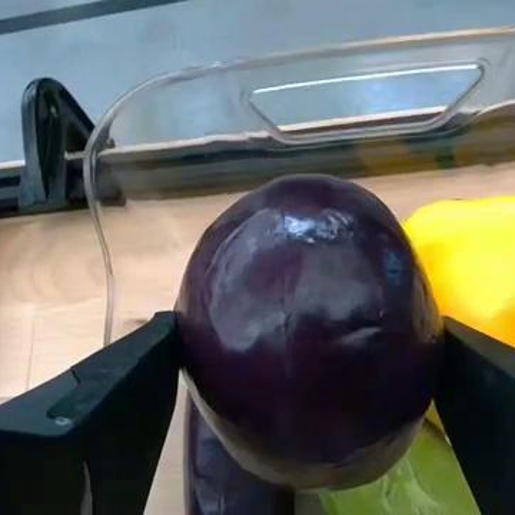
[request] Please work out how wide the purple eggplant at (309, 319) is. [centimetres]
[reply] Around 5.4cm, I'd say.
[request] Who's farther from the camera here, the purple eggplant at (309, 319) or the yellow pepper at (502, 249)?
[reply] The yellow pepper is the farther one.
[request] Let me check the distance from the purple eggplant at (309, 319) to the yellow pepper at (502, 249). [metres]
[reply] Looks like 0.093m.
